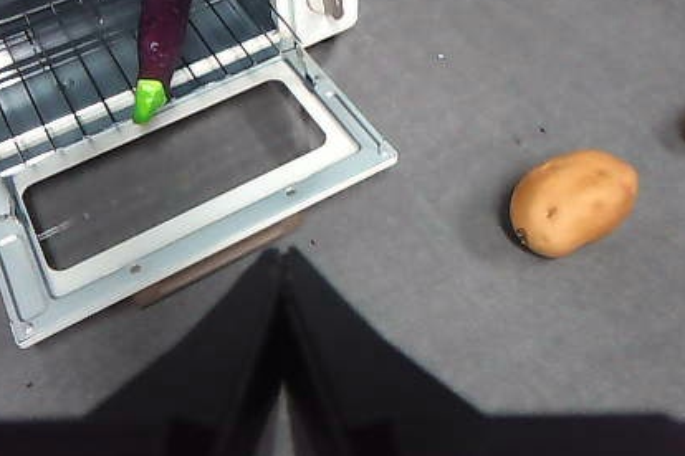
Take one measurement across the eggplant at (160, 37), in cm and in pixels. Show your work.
Actual size: about 3.3 cm
Edge pixels: (137, 36), (182, 38)
Apparent size = sqrt((182 - 137)^2 + (38 - 36)^2) = 45 px
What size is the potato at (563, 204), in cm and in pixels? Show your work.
Actual size: about 9.2 cm
Edge pixels: (514, 229), (633, 169)
Apparent size = sqrt((633 - 514)^2 + (229 - 169)^2) = 133 px
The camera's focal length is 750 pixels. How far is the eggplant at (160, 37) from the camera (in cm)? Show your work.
Distance from the camera = focal length * actual size / apparent size = 750 * 3.3 / 45 = 55.0 cm
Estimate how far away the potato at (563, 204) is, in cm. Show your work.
Distance from the camera = focal length * actual size / apparent size = 750 * 9.2 / 133 = 51.9 cm
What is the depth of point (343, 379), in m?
0.085
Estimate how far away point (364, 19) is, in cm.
71.8
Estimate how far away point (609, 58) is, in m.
0.660
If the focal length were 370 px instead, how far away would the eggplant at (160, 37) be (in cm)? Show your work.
Distance from the camera = focal length * actual size / apparent size = 370 * 3.3 / 45 = 27.1 cm
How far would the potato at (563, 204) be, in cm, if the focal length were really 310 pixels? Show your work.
Distance from the camera = focal length * actual size / apparent size = 310 * 9.2 / 133 = 21.4 cm
